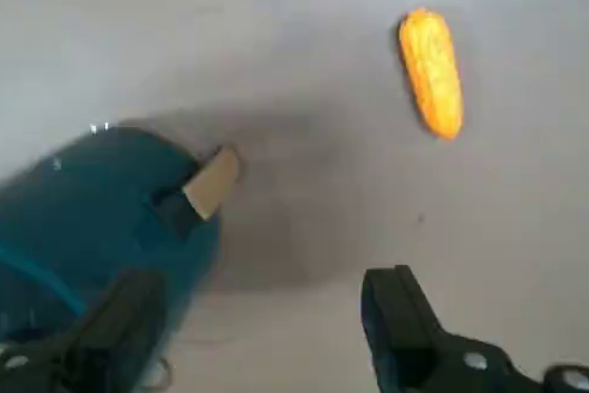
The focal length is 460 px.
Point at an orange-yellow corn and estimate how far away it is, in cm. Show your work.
Pixel: (425, 35)
Edge pixels: (418, 9), (450, 140)
Size in pixels = sqrt((450 - 418)**2 + (140 - 9)**2) = 135 px
Real size ~ 13.7 cm
Distance = focal length * real size / size in pixels = 460 * 13.7 / 135 = 46.7 cm
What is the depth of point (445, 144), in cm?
51.1
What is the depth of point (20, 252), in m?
0.300
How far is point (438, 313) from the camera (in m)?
0.565
